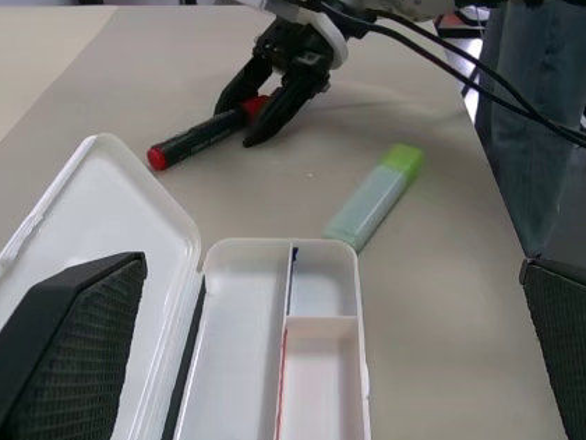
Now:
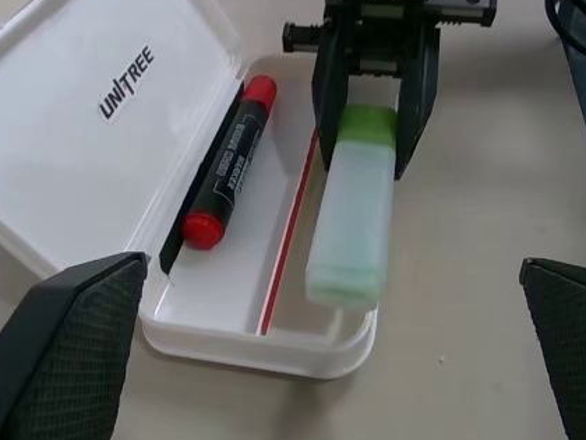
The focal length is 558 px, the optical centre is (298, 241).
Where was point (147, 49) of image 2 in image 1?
hidden
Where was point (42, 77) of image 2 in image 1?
hidden
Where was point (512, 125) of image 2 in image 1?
[482, 300]
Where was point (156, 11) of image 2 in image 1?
[115, 226]
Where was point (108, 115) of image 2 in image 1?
hidden
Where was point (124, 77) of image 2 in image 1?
hidden
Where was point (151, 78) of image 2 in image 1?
hidden
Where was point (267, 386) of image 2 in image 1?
out of view
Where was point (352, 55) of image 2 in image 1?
moved
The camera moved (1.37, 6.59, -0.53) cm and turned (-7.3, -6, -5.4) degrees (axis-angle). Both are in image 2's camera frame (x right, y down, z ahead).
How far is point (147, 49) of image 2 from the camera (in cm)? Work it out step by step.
Same point in image 1: hidden, so can't triangulate
Estimated depth ≈ 26.2 cm
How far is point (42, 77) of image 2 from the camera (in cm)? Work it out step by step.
Same point in image 1: hidden, so can't triangulate
Estimated depth ≈ 20.5 cm
